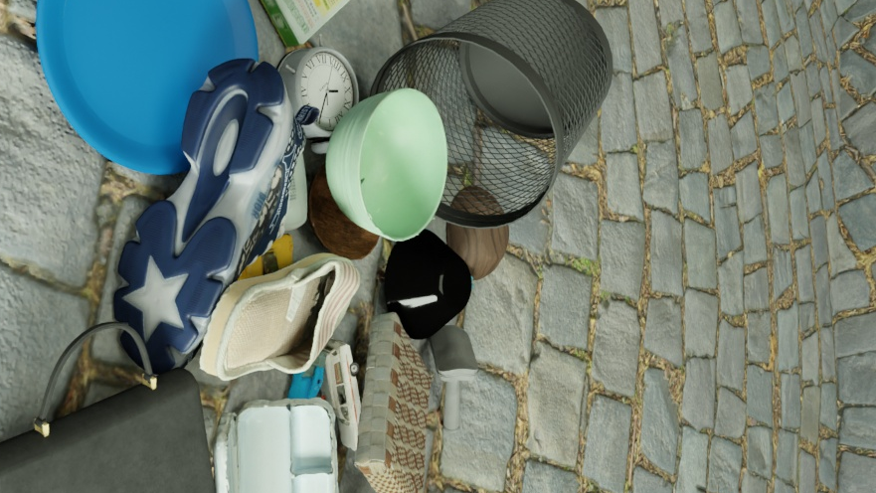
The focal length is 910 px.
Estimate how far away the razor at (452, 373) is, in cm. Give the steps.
Opposite edges: (442, 327), (458, 427)
Real size parallel to the image plane ≈ 11.7 cm
Apparent size = sqrt((458 - 442)^2 + (427 - 327)^2) = 101 px
Distance from the camera = focal length * real size / apparent size = 910 * 11.7 / 101 = 105.4 cm
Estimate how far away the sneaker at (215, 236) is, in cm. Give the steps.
Opposite edges: (282, 79), (153, 372)
Real size parallel to the image plane ≈ 27.6 cm
Apparent size = sqrt((282 - 153)^2 + (372 - 79)^2) = 320 px
Distance from the camera = focal length * real size / apparent size = 910 * 27.6 / 320 = 78.5 cm
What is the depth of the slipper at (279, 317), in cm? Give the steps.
Opposite edges: (202, 341), (359, 286)
Real size parallel to the image plane ≈ 14.7 cm
Apparent size = sqrt((359 - 202)^2 + (341 - 286)^2) = 166 px
Distance from the camera = focal length * real size / apparent size = 910 * 14.7 / 166 = 80.6 cm
